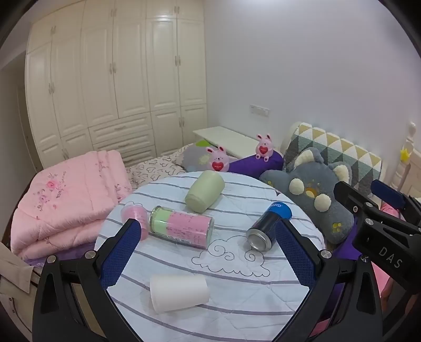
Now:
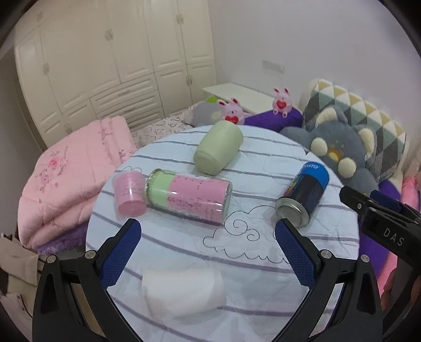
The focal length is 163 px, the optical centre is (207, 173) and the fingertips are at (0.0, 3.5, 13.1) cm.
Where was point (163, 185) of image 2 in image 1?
[163, 218]
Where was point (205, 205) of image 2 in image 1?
[194, 233]
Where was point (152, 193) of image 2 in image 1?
[154, 224]
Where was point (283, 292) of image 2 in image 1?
[254, 297]
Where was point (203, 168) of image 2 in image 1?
[192, 207]
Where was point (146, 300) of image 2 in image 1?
[150, 299]
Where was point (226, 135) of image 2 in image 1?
[212, 182]
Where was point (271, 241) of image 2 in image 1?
[244, 260]
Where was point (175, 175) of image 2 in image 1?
[172, 211]
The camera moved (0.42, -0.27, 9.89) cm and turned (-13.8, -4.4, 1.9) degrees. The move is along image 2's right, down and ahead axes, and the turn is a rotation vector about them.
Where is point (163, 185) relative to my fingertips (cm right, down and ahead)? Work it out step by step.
Same point in image 1: (163, 218)
Lens distortion: small
Corrected for the turn = (163, 218) rotated by (13.8, 4.4, -1.9) degrees = (178, 178)
Disparity in x = 178 - 163 = 15 px
Pixels from centre = 178 - 207 = -29 px
Depth = (focal length * move right - pixels from centre * move ahead) / disparity = (163 * 0.42 - (-29) * 9.89) / 15 = (68.46 - (-286.81)) / 15 = 355.27 / 15 = 23.7 cm
Right of the camera: about -6.6 cm
Down from the camera: about 1.9 cm
Offset = (right, down, depth) - fingertips = (-6.6, 1.9, 23.7) - (0.0, 3.5, 13.1) = (-6.6, -1.6, 10.6) cm
Between the fingers? no
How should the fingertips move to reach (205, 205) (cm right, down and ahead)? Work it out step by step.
Same point in image 1: (194, 233)
Lens distortion: too large to triangulate
Estimated depth: about 22.6 cm
Right of the camera = (x - centre x) * depth / focal length = (205 - 207) * 22.6 / 163 = -0.3 cm
Down from the camera = (y - centre y) * depth / focal length = (205 - 173) * 22.6 / 163 = 4.4 cm
Offset = (right, down, depth) - fingertips = (-0.3, 4.4, 22.6) - (0.0, 3.5, 13.1) = (-0.3, 0.9, 9.5) cm
Between the fingers? no
